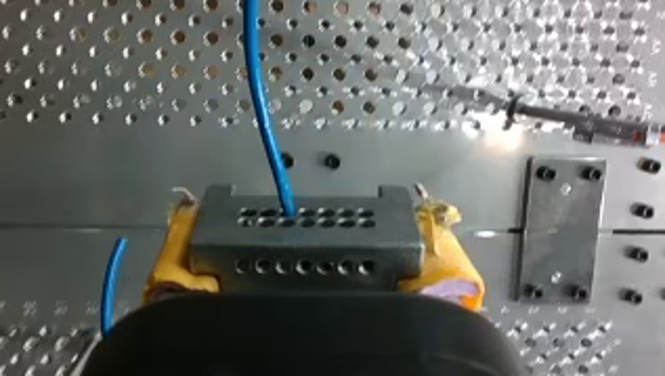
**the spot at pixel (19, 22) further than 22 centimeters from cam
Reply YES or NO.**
YES

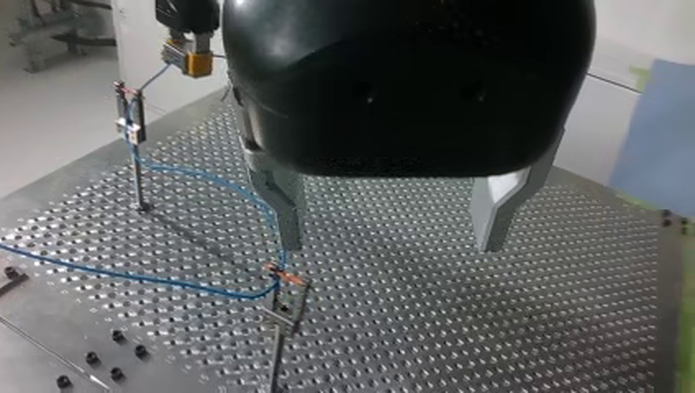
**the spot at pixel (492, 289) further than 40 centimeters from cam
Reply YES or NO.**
YES

